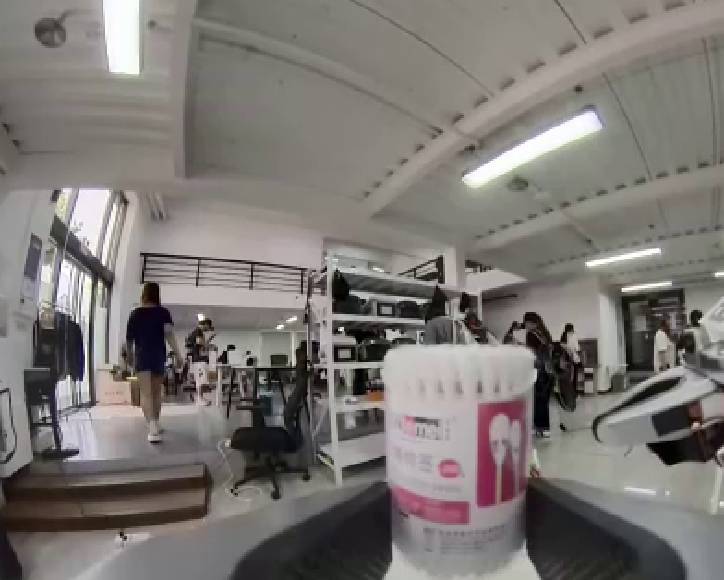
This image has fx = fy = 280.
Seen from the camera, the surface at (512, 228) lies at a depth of 3.6 m.
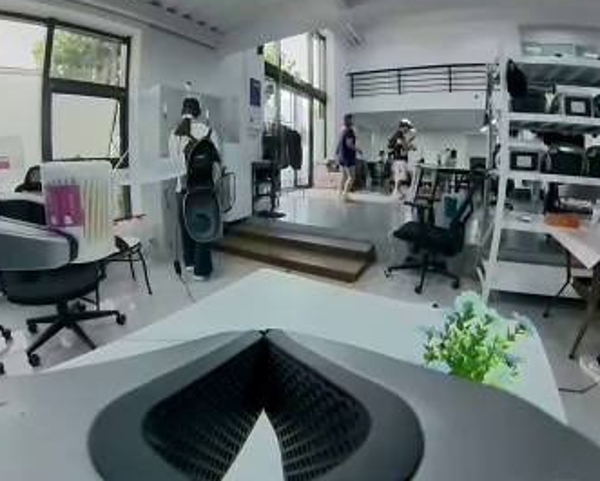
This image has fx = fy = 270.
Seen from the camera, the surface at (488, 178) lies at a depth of 2.2 m.
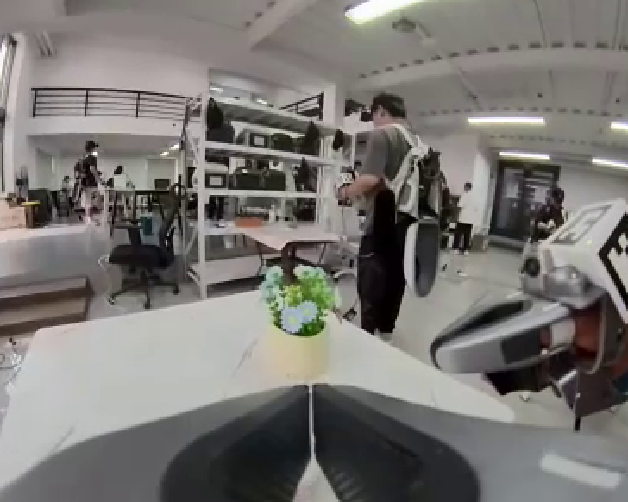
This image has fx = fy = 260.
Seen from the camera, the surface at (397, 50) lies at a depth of 2.7 m.
